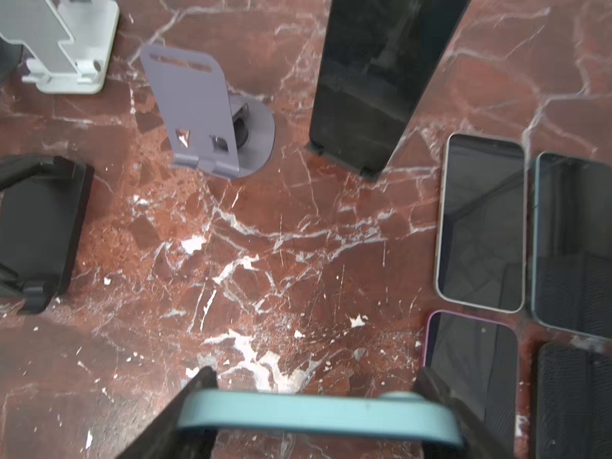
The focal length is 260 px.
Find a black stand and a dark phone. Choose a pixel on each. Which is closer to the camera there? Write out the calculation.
Black stand: at (30, 227), depth ≈ 22.9 cm
Dark phone: at (387, 39), depth ≈ 15.2 cm
Compare the depths: 15.2 < 22.9
Closer to the camera: dark phone
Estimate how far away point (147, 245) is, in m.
0.232
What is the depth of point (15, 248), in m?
0.225
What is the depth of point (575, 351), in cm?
20.5
